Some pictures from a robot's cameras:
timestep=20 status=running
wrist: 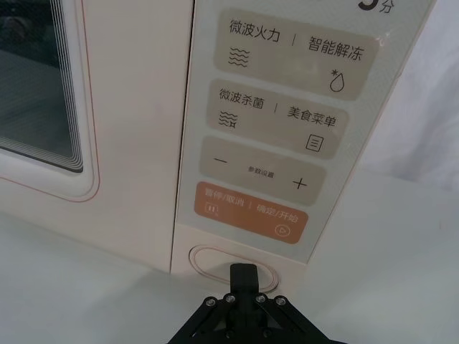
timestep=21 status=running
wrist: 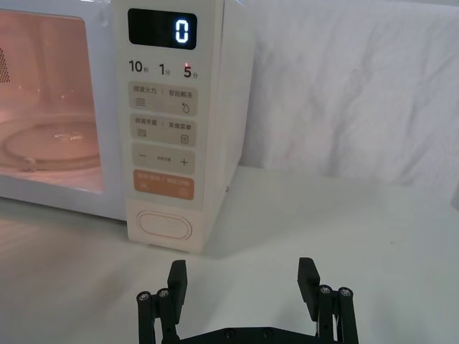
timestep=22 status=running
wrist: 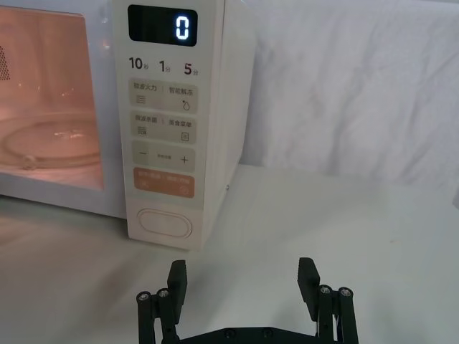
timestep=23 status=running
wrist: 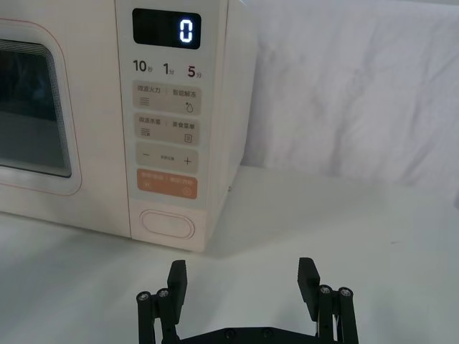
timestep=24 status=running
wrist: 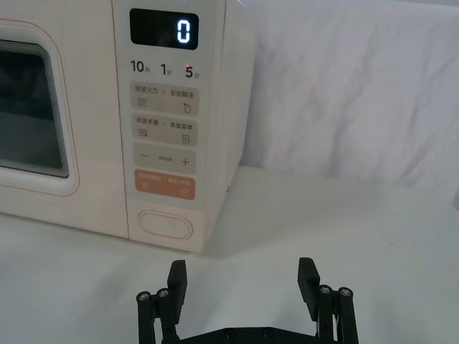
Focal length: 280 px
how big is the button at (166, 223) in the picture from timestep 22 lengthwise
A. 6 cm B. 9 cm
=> A
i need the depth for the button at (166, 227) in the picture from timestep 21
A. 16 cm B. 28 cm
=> B
